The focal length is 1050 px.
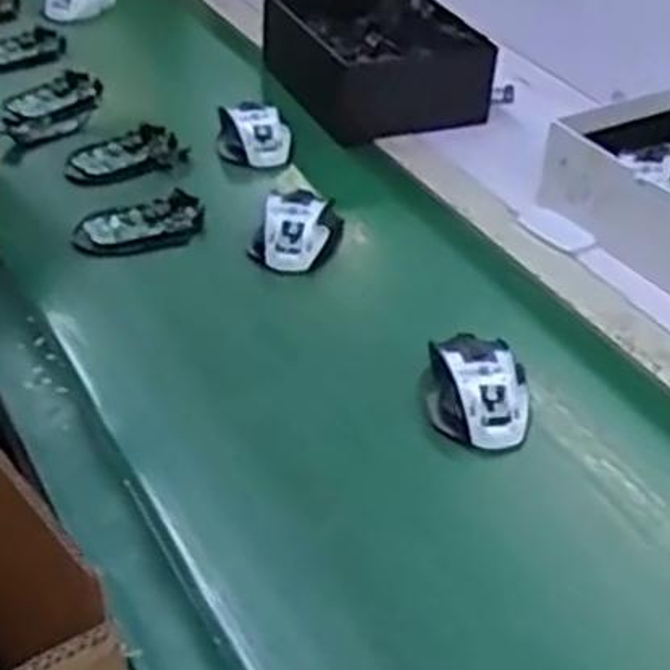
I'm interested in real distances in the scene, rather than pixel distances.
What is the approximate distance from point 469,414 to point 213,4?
0.94m

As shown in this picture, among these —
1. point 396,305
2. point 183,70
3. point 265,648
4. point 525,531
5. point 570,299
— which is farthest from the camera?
point 183,70

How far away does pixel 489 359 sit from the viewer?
30.13 inches

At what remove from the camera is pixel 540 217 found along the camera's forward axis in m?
1.00

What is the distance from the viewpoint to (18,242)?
3.004ft

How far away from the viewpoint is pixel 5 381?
764mm

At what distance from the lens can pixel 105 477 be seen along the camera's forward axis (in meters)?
0.69

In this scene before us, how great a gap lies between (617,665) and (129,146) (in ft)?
2.26

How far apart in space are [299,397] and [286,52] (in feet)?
1.44

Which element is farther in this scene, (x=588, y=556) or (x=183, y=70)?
(x=183, y=70)

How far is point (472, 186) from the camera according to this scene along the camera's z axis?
1055mm

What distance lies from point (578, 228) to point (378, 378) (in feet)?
0.77

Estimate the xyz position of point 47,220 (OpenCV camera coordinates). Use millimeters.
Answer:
(-257, -101, 955)

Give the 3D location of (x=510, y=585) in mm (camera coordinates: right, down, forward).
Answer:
(113, 160, 658)

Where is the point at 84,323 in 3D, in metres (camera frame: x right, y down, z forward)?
(-0.207, -0.008, 0.874)

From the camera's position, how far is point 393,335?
975 millimetres

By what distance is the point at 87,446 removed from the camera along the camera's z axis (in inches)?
28.62

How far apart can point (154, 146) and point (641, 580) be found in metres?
0.65

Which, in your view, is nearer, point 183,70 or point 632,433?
point 632,433

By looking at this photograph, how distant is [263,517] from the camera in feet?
2.33

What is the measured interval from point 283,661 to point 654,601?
23.0 centimetres

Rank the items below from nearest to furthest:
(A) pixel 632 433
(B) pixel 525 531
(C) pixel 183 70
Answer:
(B) pixel 525 531 < (A) pixel 632 433 < (C) pixel 183 70

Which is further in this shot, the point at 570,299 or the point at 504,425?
the point at 570,299
